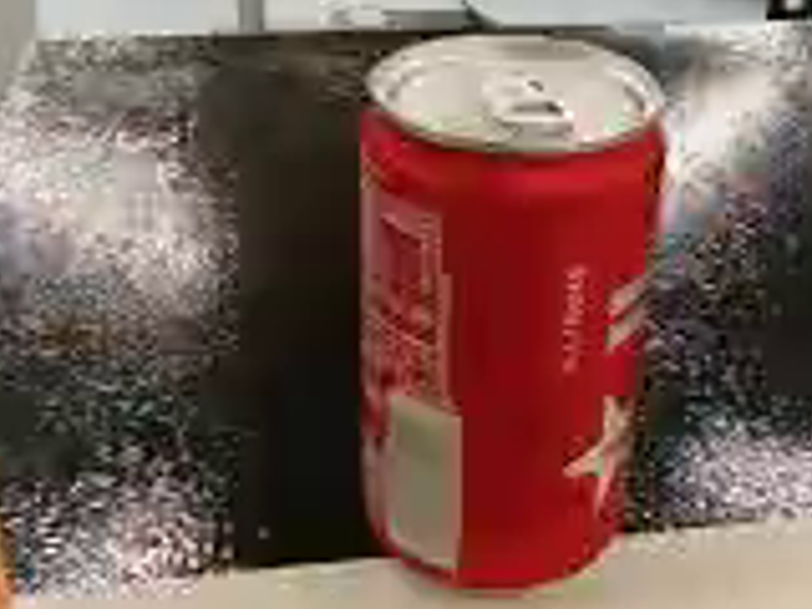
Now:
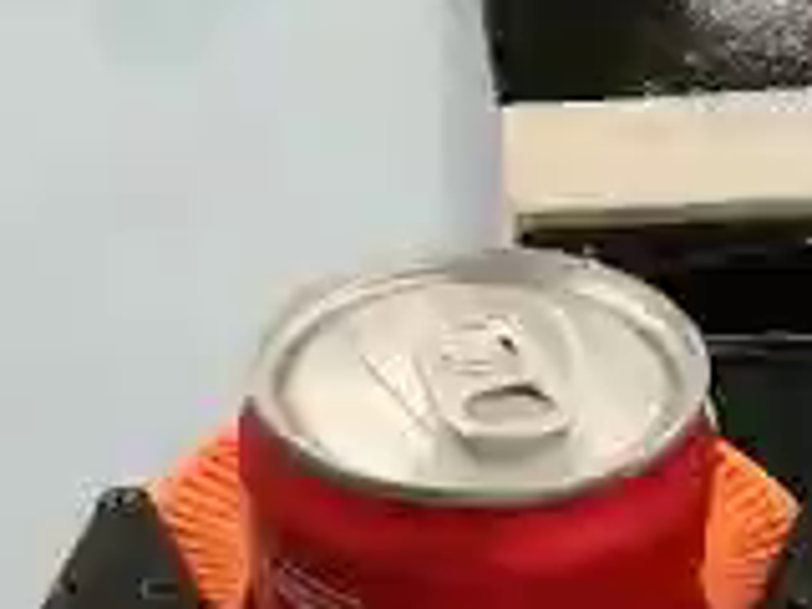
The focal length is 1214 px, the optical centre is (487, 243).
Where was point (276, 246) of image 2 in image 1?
hidden
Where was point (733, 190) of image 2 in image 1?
out of view
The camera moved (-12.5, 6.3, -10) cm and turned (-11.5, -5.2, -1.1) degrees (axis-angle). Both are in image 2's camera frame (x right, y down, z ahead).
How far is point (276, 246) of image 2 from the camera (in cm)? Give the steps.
Same point in image 1: hidden, so can't triangulate
Depth by eye ~ 151.1 cm
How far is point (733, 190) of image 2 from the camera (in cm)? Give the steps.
Same point in image 1: out of view, so can't triangulate
Depth by eye ~ 33.8 cm
